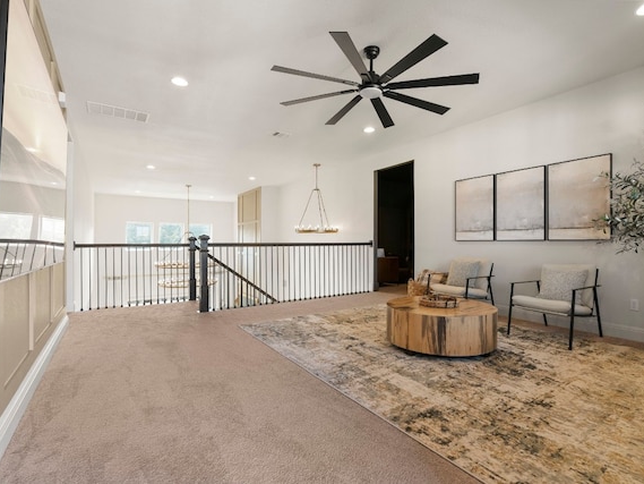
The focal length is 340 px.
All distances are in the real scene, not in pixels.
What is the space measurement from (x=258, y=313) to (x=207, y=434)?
3.16 metres

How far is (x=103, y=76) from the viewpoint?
12.2ft

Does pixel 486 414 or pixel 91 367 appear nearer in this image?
pixel 486 414

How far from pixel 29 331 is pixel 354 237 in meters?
5.86

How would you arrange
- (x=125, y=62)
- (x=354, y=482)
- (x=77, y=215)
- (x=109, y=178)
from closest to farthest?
1. (x=354, y=482)
2. (x=125, y=62)
3. (x=77, y=215)
4. (x=109, y=178)

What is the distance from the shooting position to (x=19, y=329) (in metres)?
2.27

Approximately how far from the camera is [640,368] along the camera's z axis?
8.84 ft

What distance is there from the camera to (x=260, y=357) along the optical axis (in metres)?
3.10

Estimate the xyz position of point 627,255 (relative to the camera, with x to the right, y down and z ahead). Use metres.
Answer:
(3.33, 0.15, 3.55)

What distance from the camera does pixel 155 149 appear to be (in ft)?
21.5

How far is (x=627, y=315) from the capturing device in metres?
3.57

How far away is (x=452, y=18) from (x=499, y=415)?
298cm

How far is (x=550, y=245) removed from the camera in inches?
166

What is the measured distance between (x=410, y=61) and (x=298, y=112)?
2440 millimetres

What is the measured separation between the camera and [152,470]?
1.60 meters

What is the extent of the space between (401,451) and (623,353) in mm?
2801

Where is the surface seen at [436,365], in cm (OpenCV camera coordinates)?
(97, 105, 283)

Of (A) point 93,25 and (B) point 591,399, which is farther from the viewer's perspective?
(A) point 93,25

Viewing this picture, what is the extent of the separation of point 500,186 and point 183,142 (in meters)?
5.30

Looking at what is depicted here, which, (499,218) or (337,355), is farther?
(499,218)

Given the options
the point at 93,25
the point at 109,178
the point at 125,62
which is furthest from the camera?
the point at 109,178

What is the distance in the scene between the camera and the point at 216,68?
11.7 ft

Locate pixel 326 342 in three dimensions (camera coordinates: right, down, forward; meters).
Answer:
(0.05, 1.05, 3.52)
